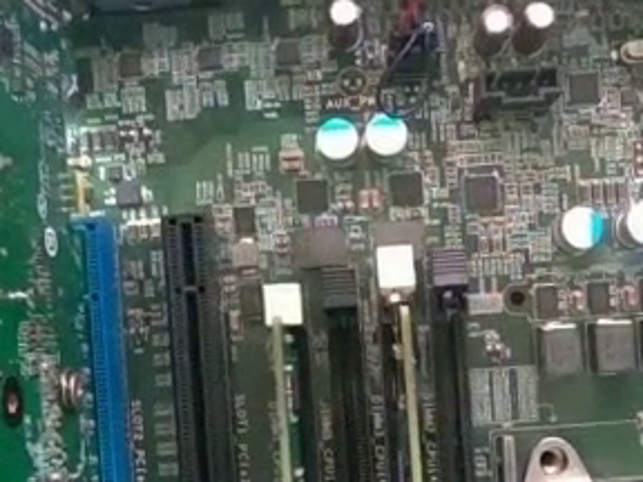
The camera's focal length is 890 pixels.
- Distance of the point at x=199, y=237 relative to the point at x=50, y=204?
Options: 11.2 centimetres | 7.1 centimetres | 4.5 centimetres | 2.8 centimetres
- 2.8 centimetres
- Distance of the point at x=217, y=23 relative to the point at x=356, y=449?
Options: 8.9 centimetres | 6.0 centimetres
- 8.9 centimetres
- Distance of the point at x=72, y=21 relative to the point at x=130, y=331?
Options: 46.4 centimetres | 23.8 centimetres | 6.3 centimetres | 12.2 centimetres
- 6.3 centimetres
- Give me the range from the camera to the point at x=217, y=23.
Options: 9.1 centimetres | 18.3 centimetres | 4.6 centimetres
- 18.3 centimetres
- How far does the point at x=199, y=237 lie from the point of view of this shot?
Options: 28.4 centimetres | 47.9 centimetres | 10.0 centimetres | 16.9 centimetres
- 16.9 centimetres
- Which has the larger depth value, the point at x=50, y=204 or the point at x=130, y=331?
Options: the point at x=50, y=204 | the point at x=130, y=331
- the point at x=130, y=331
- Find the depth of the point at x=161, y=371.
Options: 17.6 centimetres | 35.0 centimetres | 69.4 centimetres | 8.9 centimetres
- 17.6 centimetres
